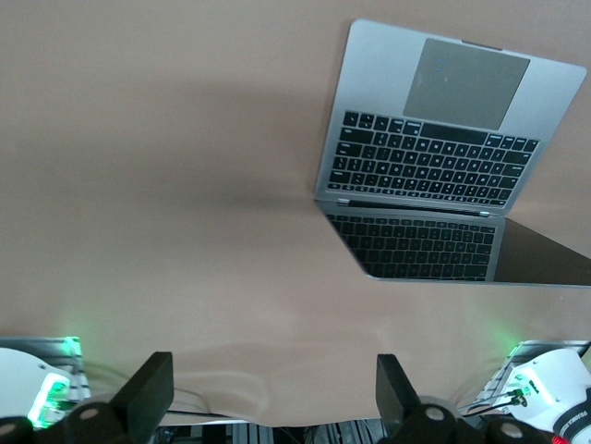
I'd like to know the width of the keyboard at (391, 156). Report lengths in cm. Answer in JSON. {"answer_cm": 10.1}
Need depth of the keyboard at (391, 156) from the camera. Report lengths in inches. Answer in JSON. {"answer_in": 17.7}
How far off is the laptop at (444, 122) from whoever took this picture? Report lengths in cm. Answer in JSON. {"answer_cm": 43.6}
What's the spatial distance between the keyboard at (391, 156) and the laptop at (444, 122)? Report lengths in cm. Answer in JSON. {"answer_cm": 7.5}
